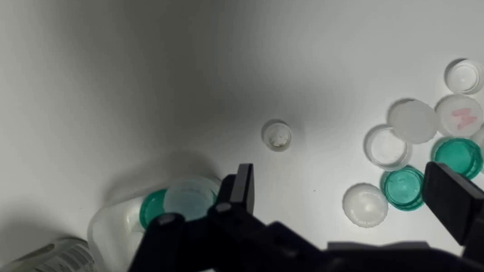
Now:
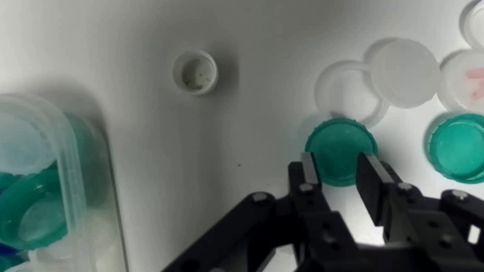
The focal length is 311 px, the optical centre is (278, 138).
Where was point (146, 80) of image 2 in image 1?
[244, 145]
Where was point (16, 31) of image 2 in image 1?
[151, 126]
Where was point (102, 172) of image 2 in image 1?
hidden
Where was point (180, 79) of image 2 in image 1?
[267, 141]
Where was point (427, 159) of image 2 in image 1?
hidden
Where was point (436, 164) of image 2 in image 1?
hidden
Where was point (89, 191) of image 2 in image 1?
hidden
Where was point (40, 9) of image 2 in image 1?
[165, 109]
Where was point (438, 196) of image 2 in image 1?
hidden
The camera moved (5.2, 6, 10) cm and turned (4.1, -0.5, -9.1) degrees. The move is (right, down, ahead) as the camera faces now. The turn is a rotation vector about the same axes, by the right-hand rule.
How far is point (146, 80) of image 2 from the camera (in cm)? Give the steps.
In image 1: (244, 145)
Lens distortion: small
Without the rotation = (244, 145) rotated by (-4.1, 0.5, 9.1) degrees = (244, 162)
Disparity in x = 244 - 146 = 98 px
Pixels from centre = 244 - 278 = -34 px
Depth = (focal length * move right - pixels from centre * move ahead) / disparity = (311 * 5.2 - (-34) * 10) / 98 = (1617.2 - (-340)) / 98 = 1957.2 / 98 = 20.0 cm
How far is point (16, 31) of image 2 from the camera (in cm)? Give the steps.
In image 1: (151, 126)
Lens distortion: small
Without the rotation = (151, 126) rotated by (-4.1, 0.5, 9.1) degrees = (156, 129)
Disparity in x = 156 - 16 = 140 px
Pixels from centre = 156 - 278 = -122 px
Depth = (focal length * move right - pixels from centre * move ahead) / disparity = (311 * 5.2 - (-122) * 10) / 140 = (1617.2 - (-1220)) / 140 = 2837.2 / 140 = 20.3 cm
